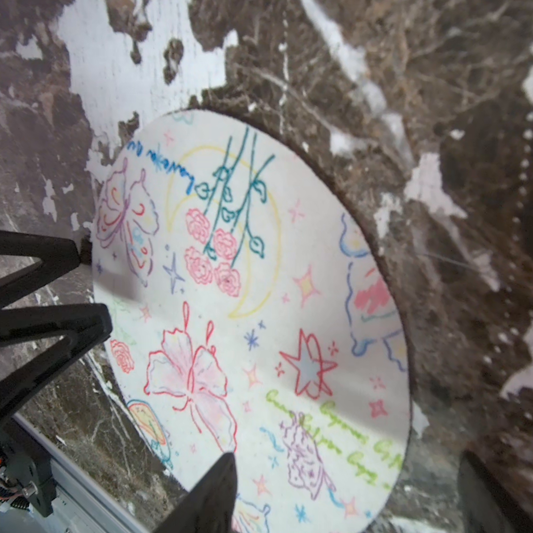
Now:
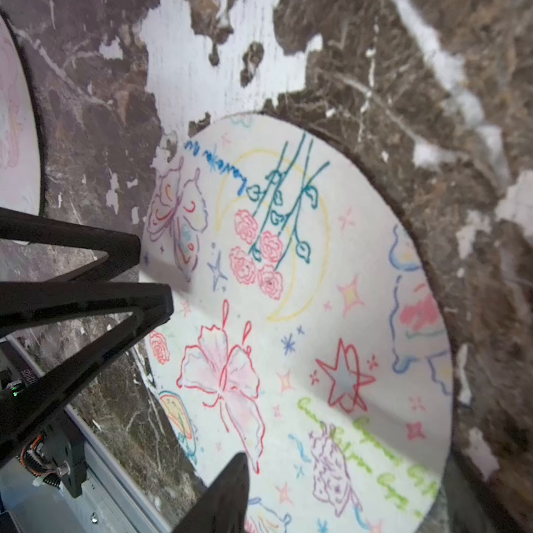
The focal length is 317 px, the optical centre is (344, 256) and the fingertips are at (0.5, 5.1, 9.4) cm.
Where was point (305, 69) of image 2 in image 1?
[224, 64]
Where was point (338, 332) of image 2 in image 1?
[298, 323]
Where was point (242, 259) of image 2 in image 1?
[198, 259]
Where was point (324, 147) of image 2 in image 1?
[268, 140]
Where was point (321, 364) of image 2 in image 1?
[285, 355]
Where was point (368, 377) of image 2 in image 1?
[330, 363]
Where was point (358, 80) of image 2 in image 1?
[274, 74]
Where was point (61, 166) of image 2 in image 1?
out of view
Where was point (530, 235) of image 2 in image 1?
[434, 212]
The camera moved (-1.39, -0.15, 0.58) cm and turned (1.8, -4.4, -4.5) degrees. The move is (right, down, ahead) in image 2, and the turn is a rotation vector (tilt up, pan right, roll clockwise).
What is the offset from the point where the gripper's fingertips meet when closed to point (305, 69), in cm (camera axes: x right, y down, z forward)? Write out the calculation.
Same point in image 1: (224, 64)
Lens distortion: small
With the camera's turn undone = (224, 64) rotated by (-1.8, 4.4, 4.5) degrees = (267, 74)
Shift in x = 267 − 305 = -38 px
Pixels from centre = 267 − 344 = -77 px
Depth = (focal length × move right − pixels from centre × move ahead) / shift = (317 × (-1.39) − (-77) × 0.58) / (-38) = (-440.63 − (-44.66)) / (-38) = -395.97 / (-38) = 10.4 cm
Right of the camera ≈ -1.3 cm
Down from the camera ≈ -5.7 cm
From the fingertips = (right, down, depth) − fingertips = (-1.3, -5.7, 10.4) − (0.5, 5.1, 9.4) = (-1.8, -10.8, 1.0) cm
Between the fingers? no
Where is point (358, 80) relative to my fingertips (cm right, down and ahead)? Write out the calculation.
Same point in image 1: (274, 74)
Lens distortion: small
With the camera's turn undone = (274, 74) rotated by (-1.8, 4.4, 4.5) degrees = (314, 85)
Shift in x = 314 − 358 = -44 px
Pixels from centre = 314 − 344 = -30 px
Depth = (focal length × move right − pixels from centre × move ahead) / shift = (317 × (-1.39) − (-30) × 0.58) / (-44) = (-440.63 − (-17.4)) / (-44) = -423.23 / (-44) = 9.6 cm
Right of the camera ≈ 0.4 cm
Down from the camera ≈ -5.0 cm
From the fingertips = (right, down, depth) − fingertips = (0.4, -5.0, 9.6) − (0.5, 5.1, 9.4) = (-0.1, -10.1, 0.2) cm
Between the fingers? no
